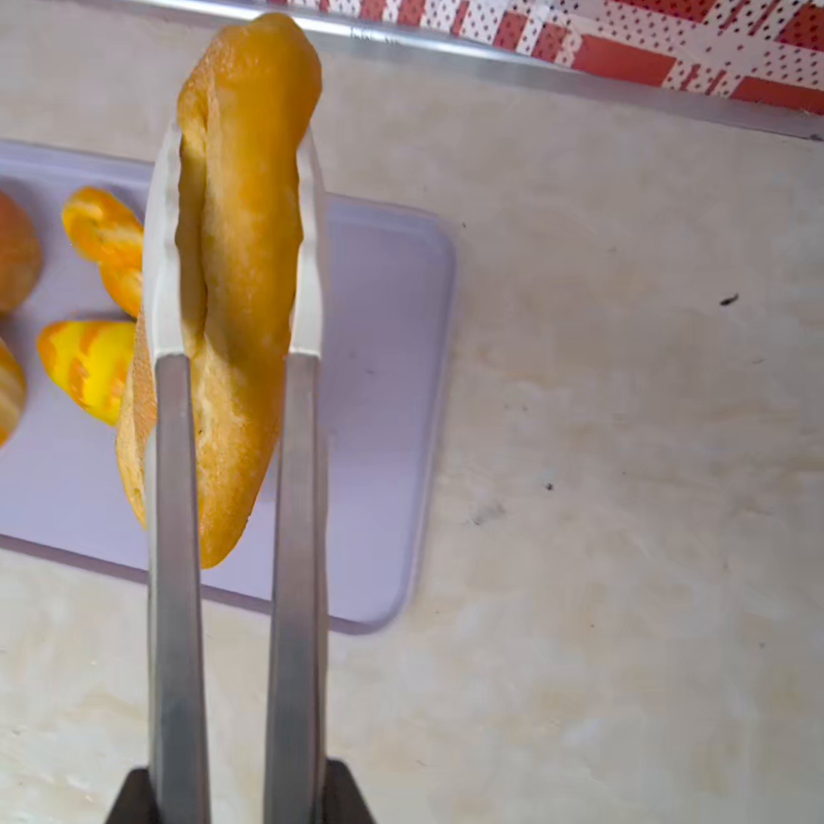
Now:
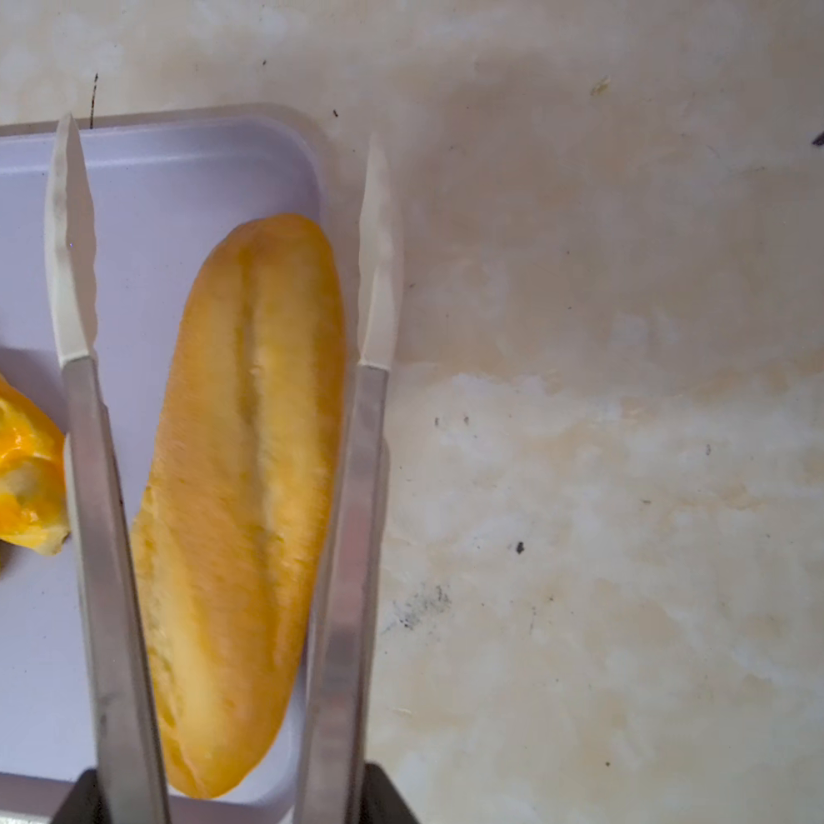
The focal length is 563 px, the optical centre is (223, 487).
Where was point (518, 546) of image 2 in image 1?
[548, 486]
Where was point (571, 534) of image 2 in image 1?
[581, 485]
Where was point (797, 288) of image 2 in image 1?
[710, 375]
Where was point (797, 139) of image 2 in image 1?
[712, 299]
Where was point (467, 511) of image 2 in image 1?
[521, 460]
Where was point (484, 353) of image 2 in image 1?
[539, 373]
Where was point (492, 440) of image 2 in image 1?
[539, 422]
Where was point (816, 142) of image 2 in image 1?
[721, 303]
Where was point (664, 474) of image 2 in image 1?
[635, 460]
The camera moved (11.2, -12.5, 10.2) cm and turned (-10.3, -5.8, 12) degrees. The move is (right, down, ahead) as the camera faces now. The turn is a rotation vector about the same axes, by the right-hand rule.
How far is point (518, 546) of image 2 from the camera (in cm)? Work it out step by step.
Match in image 1: (548, 486)
Lens distortion: small
With the camera's turn undone = (548, 486) rotated by (10.3, 5.8, -12) degrees = (620, 299)
Parallax in y = 299 - 546 = -247 px
Pixels from centre = 299 - 487 = -188 px
Depth = (focal length * move down - pixels from centre * move ahead) / parallax = (563 * (-12.5) - (-188) * 10.2) / (-247) = (-7037.5 - (-1917.6)) / (-247) = -5119.9 / (-247) = 20.7 cm
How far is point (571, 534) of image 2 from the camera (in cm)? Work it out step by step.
Match in image 1: (581, 485)
Lens distortion: small
With the camera's turn undone = (581, 485) rotated by (10.3, 5.8, -12) degrees = (659, 290)
Parallax in y = 290 - 534 = -244 px
Pixels from centre = 290 - 487 = -197 px
Depth = (focal length * move down - pixels from centre * move ahead) / parallax = (563 * (-12.5) - (-197) * 10.2) / (-244) = (-7037.5 - (-2009.4)) / (-244) = -5028.1 / (-244) = 20.6 cm
